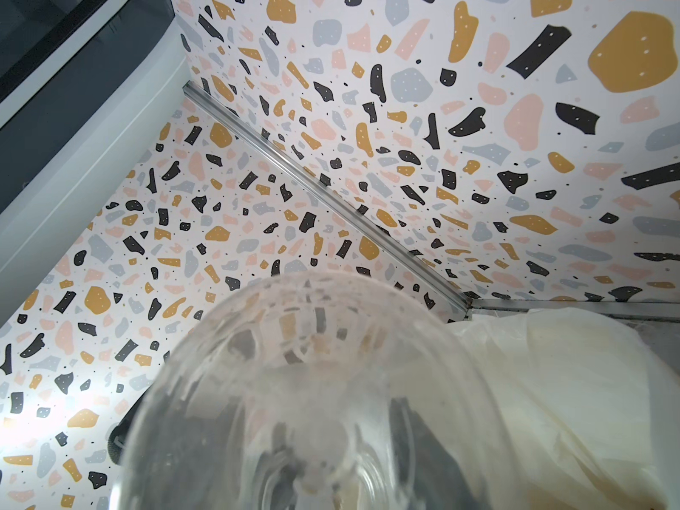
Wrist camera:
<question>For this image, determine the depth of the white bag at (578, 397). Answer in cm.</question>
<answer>23.3 centimetres.</answer>
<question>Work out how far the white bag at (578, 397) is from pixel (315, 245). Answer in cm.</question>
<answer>62.7 centimetres.</answer>
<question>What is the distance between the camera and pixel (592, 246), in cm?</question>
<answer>45.9 centimetres.</answer>
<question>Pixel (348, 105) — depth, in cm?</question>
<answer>49.9 centimetres.</answer>
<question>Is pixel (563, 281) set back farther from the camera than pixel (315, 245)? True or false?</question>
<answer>False.</answer>
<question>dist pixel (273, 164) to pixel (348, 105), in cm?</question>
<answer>34.6 centimetres.</answer>
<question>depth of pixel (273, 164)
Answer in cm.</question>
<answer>78.1 centimetres.</answer>
